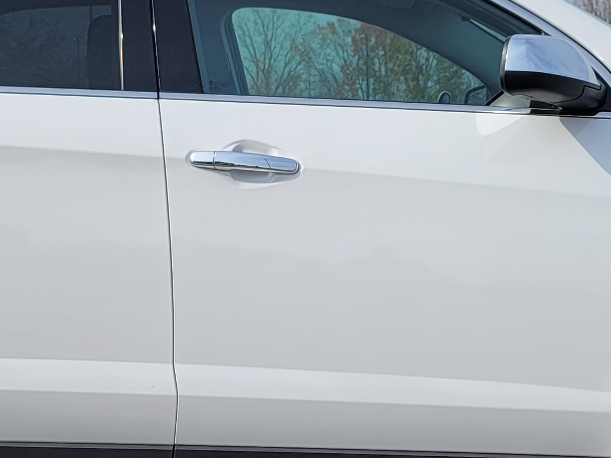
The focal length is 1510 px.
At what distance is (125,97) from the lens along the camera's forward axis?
12.5ft

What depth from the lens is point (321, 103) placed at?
3.83 meters

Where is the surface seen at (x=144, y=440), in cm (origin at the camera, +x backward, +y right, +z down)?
(-376, -41, 53)

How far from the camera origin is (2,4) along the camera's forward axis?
392 centimetres

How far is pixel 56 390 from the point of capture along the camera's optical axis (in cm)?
373

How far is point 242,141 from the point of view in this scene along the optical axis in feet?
12.3

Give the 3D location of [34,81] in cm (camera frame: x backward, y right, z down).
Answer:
(-385, -69, -37)

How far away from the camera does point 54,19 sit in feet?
12.8

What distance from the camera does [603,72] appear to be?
389 centimetres

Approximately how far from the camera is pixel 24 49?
12.7 feet

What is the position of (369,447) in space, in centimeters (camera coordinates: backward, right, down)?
(-376, 16, 55)

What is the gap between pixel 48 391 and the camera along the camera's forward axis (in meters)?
3.73
